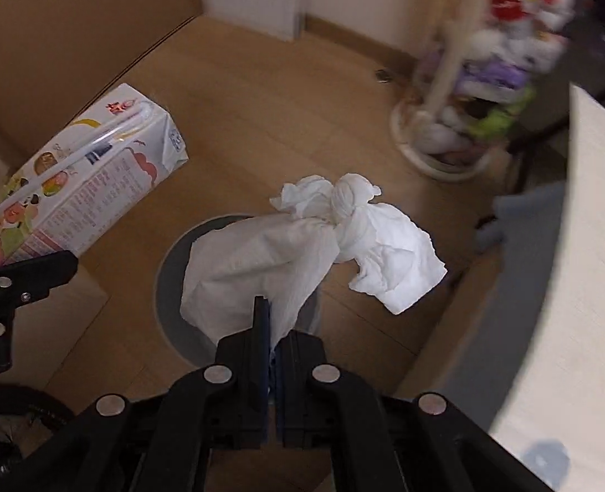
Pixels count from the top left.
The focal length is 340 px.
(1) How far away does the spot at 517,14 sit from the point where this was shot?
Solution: 34.7cm.
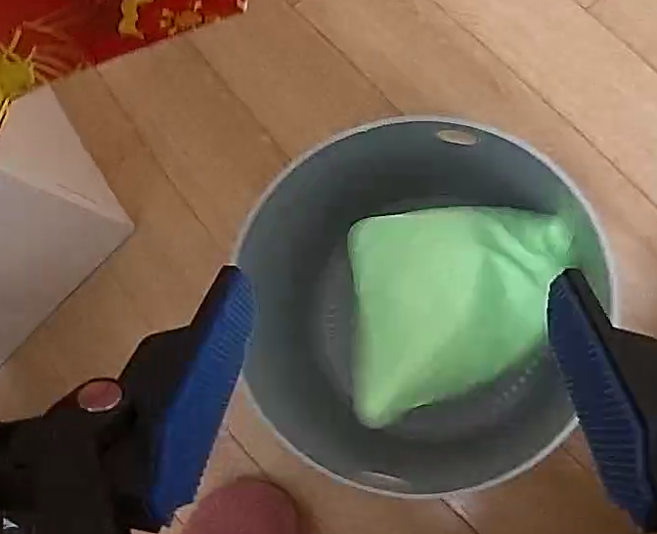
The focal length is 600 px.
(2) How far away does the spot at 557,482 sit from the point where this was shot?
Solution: 55.5cm.
